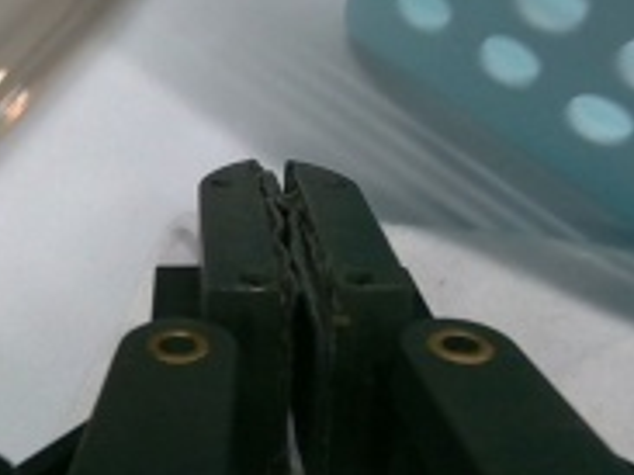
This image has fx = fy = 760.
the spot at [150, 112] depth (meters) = 0.127
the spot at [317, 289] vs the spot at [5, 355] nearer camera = spot at [317, 289]
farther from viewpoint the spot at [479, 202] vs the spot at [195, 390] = spot at [479, 202]
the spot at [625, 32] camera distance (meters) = 0.096
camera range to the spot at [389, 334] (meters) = 0.077
